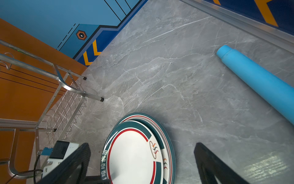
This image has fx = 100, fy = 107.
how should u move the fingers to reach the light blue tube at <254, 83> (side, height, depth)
Right by 0.196 metres, up by 0.016 metres, forward by 0.101 metres.
